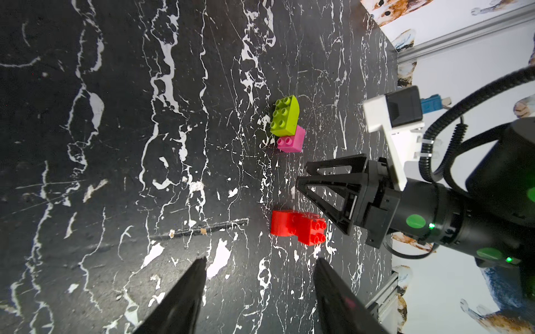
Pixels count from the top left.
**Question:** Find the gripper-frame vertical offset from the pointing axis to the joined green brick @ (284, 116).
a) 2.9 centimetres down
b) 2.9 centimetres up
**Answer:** b)

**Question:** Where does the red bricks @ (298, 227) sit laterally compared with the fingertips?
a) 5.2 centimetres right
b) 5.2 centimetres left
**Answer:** a)

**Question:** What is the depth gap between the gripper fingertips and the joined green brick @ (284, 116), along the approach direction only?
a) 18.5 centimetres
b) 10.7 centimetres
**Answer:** a)

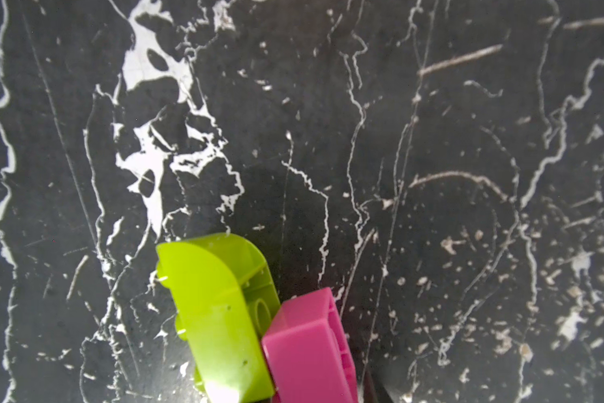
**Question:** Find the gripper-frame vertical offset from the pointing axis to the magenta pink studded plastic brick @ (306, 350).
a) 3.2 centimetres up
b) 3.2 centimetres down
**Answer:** a)

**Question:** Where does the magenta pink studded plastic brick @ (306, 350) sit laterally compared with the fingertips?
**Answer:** 0.4 centimetres left

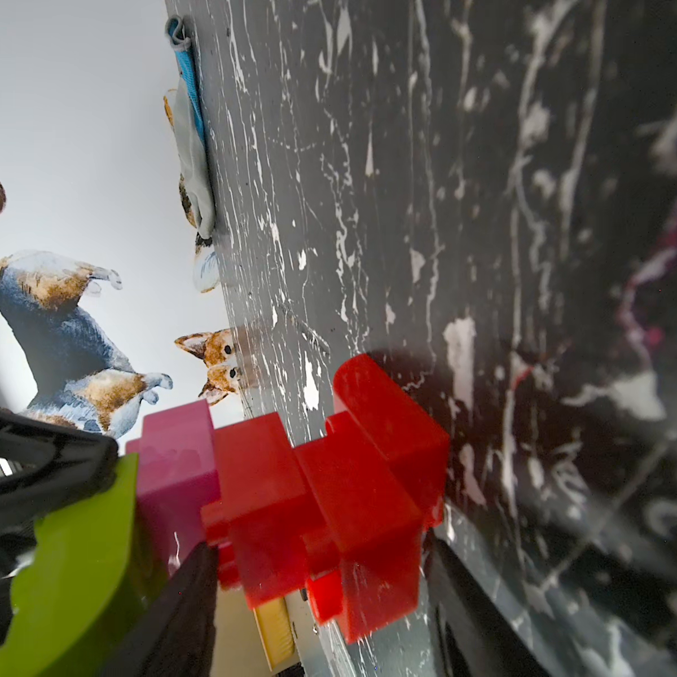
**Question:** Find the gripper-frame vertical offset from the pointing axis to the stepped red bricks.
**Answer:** 1.9 centimetres up

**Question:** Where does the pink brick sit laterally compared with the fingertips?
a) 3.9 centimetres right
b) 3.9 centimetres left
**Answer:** b)

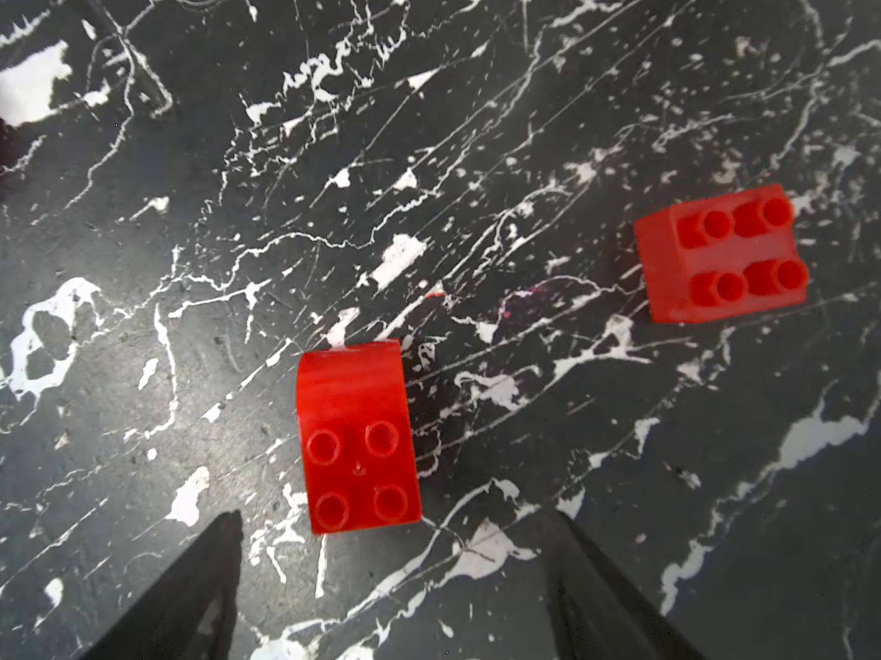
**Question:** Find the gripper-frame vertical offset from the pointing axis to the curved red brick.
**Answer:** 1.7 centimetres up

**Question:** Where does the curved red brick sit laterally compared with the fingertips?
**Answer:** 0.9 centimetres left

